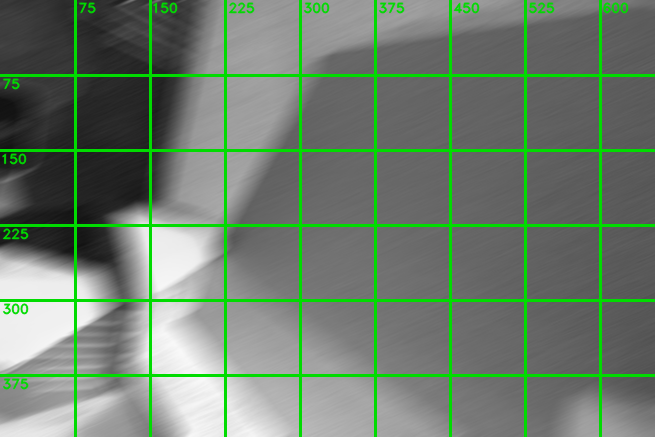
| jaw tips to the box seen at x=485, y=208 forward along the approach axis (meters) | 0.075 |
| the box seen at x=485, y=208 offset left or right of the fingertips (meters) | right by 0.048 |
